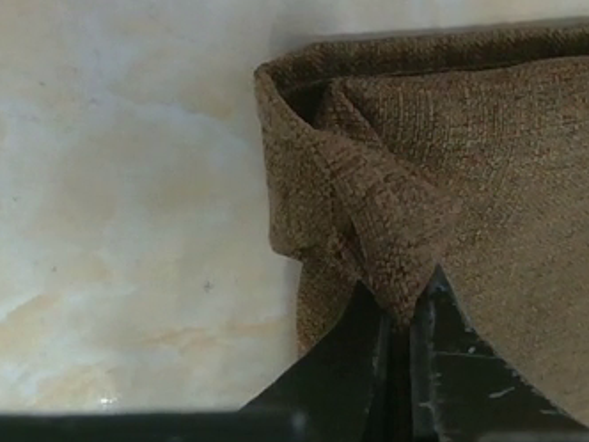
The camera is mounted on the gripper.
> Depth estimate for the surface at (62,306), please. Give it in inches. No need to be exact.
6 in.
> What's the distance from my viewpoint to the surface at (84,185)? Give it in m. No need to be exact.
0.14 m.
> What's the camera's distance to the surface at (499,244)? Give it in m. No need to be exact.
0.18 m.
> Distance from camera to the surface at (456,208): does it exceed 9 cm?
Yes.
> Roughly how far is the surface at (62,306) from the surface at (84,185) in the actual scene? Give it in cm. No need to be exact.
3 cm.
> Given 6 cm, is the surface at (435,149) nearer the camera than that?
No.
